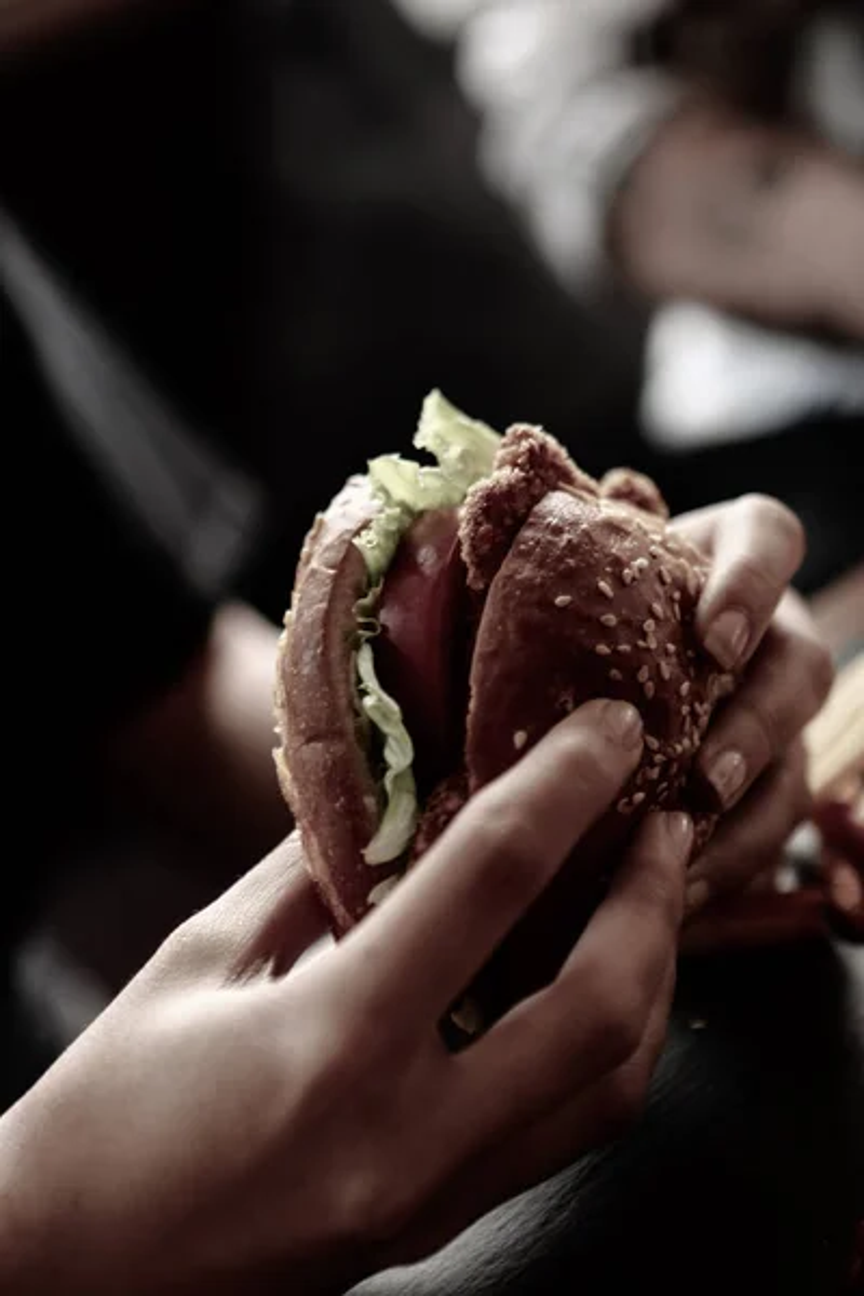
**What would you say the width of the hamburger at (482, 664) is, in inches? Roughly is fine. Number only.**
4

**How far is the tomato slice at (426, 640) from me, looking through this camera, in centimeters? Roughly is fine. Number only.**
39

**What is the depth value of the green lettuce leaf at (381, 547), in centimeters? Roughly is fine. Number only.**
40

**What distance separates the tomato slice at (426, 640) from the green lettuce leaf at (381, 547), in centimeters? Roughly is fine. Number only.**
2

